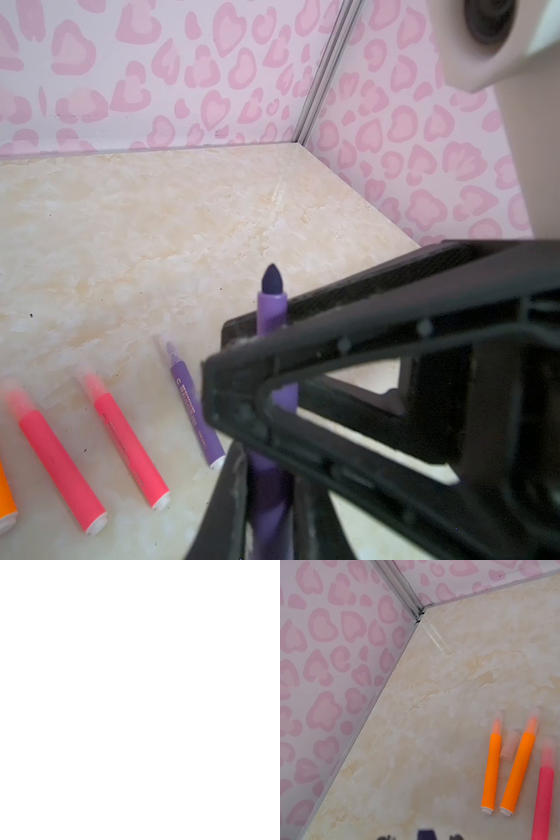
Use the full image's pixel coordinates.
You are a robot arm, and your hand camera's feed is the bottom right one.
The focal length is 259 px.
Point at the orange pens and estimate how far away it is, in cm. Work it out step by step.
Location: (490, 770)
Endpoints: (487, 812), (498, 719)
Apparent size = √((498 - 487)² + (812 - 719)²) = 94 px
Physical size ≈ 12.0 cm
Distance = focal length × physical size / apparent size = 259 × 12.0 / 94 = 33.1 cm
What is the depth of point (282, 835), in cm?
56.5
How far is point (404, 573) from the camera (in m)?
0.692
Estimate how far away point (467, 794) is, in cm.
34.6
